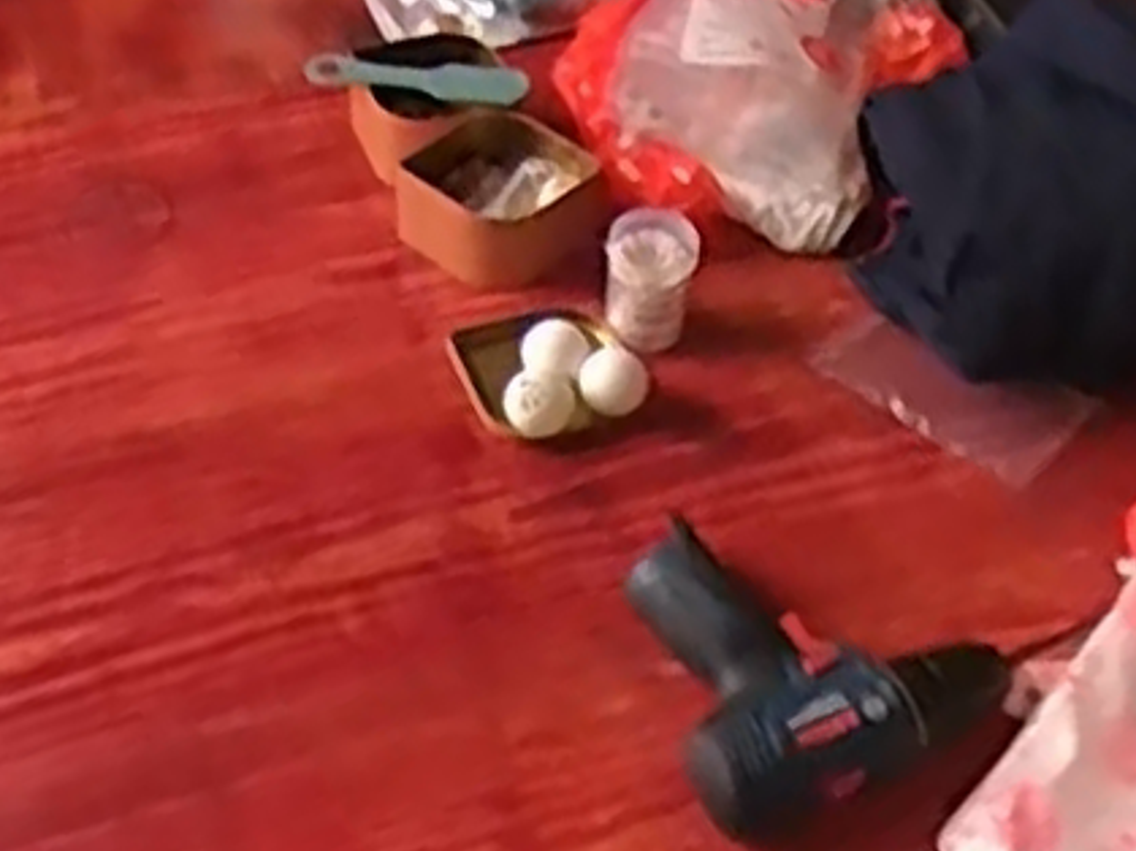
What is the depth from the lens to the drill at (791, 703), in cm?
85.0
